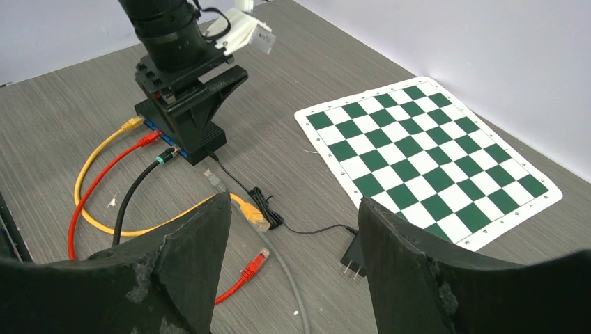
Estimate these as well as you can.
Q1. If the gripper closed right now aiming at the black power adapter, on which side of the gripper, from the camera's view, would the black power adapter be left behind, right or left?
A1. right

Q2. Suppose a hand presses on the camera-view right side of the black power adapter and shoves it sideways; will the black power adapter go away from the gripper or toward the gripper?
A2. toward the gripper

